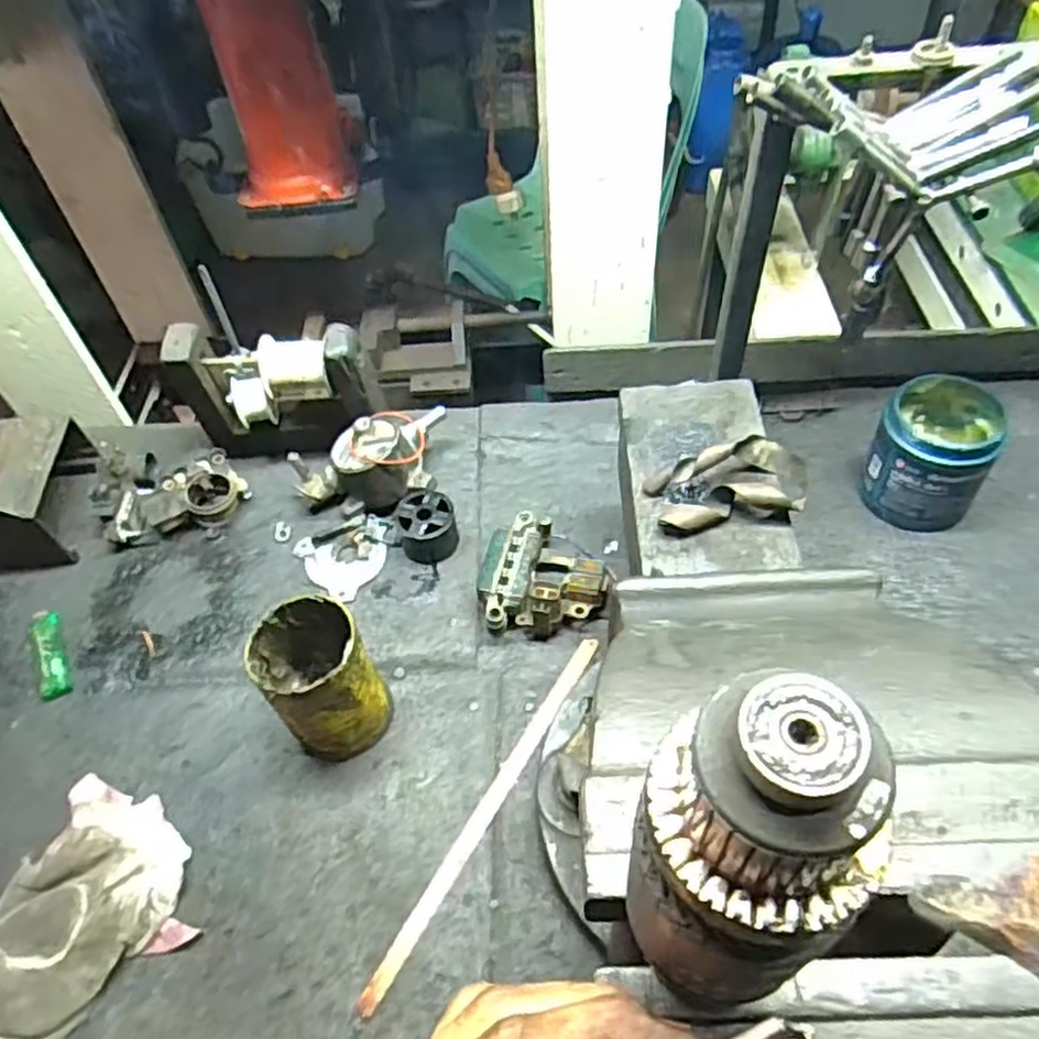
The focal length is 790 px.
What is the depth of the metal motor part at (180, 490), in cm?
73.1
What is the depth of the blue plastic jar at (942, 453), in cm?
67.0
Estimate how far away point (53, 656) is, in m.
0.643
